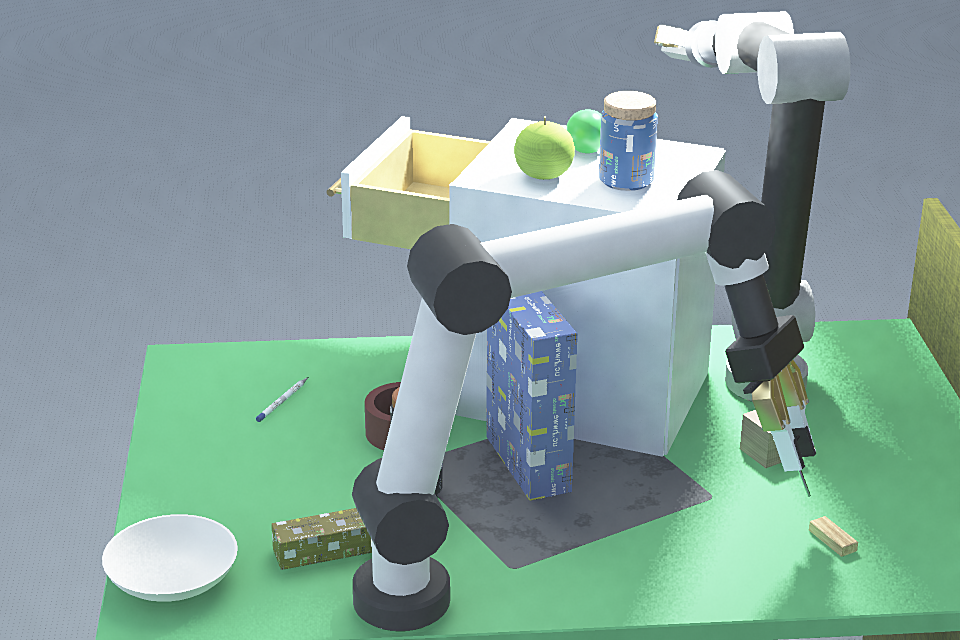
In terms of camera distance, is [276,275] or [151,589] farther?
[276,275]

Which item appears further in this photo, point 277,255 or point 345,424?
point 277,255

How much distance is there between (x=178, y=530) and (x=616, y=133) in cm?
71.4

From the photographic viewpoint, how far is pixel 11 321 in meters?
3.980

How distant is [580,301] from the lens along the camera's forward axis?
219.7 cm

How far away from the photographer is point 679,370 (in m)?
2.247

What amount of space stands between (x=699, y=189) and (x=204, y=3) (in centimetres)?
423.0

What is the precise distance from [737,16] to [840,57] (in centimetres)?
37.7

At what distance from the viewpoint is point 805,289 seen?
2.340m

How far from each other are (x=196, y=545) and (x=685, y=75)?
359.9cm

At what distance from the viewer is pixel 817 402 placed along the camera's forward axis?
2.380m

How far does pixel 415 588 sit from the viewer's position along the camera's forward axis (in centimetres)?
194.6

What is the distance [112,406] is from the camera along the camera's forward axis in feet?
12.000

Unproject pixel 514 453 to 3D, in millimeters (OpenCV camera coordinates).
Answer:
(43, 168, 2196)

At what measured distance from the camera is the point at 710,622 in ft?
6.438

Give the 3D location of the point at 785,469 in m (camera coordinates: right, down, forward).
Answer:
(0.365, 0.178, 2.083)

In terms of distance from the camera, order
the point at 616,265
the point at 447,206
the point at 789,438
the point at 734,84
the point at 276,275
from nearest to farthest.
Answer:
the point at 616,265, the point at 789,438, the point at 447,206, the point at 276,275, the point at 734,84
